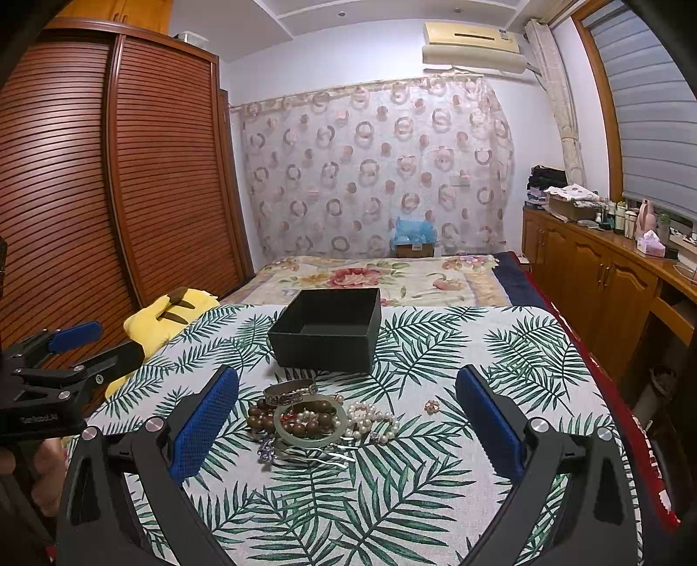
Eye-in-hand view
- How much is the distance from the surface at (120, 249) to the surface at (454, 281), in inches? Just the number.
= 56
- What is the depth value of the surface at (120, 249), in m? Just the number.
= 0.71
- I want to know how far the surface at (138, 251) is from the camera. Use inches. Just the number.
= 31
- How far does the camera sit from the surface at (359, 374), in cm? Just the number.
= 32
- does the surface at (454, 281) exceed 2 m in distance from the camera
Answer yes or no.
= no
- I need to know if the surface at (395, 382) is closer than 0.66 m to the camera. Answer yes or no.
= yes
